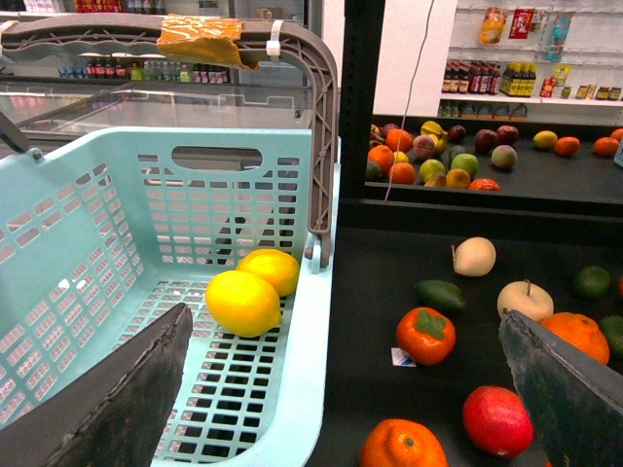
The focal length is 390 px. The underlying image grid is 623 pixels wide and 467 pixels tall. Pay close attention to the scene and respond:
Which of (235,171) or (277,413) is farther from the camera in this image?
(235,171)

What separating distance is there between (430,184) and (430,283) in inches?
16.65

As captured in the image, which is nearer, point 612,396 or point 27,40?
point 612,396

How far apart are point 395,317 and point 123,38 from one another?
57.7 centimetres

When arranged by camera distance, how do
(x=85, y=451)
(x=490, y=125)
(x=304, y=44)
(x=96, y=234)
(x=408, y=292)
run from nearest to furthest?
(x=85, y=451) → (x=304, y=44) → (x=96, y=234) → (x=408, y=292) → (x=490, y=125)

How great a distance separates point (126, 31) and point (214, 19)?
5.2cm

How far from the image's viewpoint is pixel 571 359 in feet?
0.258

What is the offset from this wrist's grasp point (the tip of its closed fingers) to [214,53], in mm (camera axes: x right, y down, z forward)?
(-62, -124, 112)

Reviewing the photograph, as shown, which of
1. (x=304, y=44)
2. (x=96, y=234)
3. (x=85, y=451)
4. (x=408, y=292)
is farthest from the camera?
(x=408, y=292)

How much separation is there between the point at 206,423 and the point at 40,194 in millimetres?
251

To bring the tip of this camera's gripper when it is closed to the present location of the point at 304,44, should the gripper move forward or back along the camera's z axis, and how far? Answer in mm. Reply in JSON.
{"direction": "forward", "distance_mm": 113}

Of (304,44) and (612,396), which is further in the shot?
(304,44)

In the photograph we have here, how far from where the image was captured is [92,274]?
405mm

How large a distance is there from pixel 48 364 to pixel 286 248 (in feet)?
0.871

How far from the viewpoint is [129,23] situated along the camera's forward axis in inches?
8.61

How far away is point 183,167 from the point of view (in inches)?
17.65

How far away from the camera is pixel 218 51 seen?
213 mm

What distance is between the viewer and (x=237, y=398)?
354 mm

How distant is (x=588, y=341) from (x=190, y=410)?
0.535m

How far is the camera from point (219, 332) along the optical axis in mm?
424

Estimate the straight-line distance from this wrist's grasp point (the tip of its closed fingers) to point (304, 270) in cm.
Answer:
11.1

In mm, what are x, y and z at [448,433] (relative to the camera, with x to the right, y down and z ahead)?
(175, 249, 491)

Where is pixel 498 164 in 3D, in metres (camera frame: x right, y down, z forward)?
(0.637, -0.248, 1.308)

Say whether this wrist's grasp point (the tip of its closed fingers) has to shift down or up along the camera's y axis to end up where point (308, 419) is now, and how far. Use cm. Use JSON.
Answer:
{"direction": "down", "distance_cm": 4.8}

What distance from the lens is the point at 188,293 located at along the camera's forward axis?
48.0cm

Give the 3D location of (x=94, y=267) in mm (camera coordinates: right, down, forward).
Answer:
(-228, 31, 408)

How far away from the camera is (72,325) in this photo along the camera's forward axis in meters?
0.373
